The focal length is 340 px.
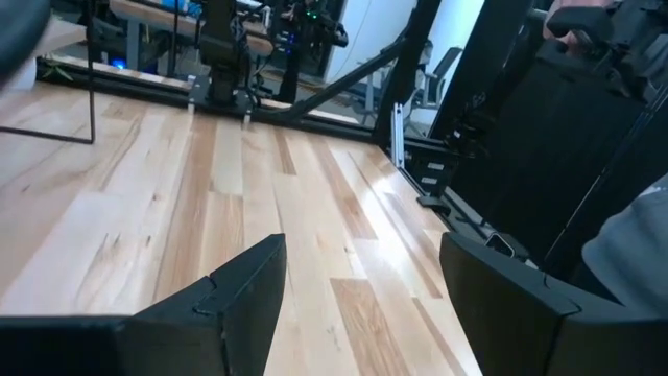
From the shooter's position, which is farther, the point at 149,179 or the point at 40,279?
the point at 149,179

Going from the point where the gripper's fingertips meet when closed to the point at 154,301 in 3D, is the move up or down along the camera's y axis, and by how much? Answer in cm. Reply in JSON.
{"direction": "down", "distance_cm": 7.1}

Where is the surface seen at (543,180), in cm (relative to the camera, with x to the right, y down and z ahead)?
(137.3, -7.6, 222.8)

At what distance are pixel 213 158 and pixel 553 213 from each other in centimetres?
229.3

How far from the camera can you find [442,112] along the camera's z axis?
304.3 cm

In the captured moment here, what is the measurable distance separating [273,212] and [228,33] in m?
0.35

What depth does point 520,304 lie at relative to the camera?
0.07 m

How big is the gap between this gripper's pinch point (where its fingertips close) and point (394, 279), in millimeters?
301

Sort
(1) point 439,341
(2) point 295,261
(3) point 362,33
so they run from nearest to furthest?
(1) point 439,341
(2) point 295,261
(3) point 362,33

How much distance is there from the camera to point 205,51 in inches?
23.69

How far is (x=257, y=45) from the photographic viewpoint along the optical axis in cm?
184.7

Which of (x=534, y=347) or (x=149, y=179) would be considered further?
(x=149, y=179)

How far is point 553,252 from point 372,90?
1788mm

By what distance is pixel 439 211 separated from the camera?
1.944 ft

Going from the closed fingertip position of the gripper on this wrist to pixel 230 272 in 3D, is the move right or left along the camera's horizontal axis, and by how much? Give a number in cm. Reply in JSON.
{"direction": "left", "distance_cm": 3.4}

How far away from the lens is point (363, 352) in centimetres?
29.3

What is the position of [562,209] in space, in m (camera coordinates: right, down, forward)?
(1.424, 0.112, 2.115)

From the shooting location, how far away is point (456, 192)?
2.95 metres

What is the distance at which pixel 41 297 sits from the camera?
0.25 meters

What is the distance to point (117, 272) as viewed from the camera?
0.29 m

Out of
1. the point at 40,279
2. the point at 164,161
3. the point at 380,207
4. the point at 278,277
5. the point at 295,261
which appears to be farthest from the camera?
the point at 380,207

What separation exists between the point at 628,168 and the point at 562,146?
15.19 inches

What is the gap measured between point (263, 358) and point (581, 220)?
243.5cm

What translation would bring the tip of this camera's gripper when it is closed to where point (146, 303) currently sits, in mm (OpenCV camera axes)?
(-165, 72, 164)

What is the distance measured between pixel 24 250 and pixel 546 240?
2537 mm

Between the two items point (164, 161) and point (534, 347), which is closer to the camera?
point (534, 347)

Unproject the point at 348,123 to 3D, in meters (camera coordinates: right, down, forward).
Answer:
(0.028, -0.163, 0.814)
